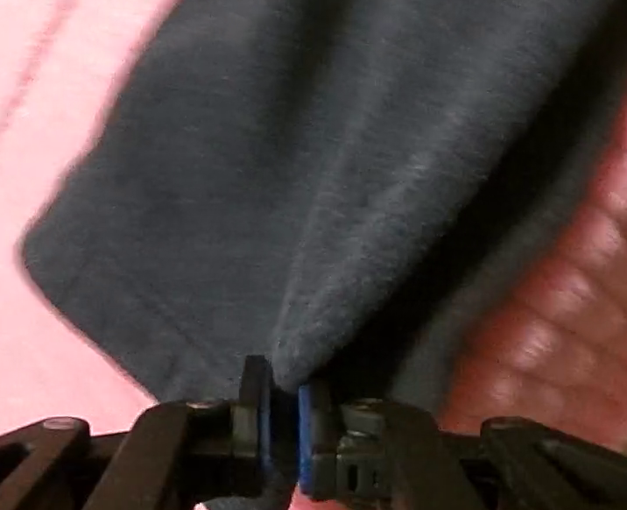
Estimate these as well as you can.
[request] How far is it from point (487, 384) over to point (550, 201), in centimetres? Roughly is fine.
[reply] 5
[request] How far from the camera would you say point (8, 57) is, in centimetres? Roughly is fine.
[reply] 41
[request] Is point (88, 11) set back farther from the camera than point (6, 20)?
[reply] no
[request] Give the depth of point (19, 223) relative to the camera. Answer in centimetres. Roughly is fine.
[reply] 33
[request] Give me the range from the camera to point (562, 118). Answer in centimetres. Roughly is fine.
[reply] 17
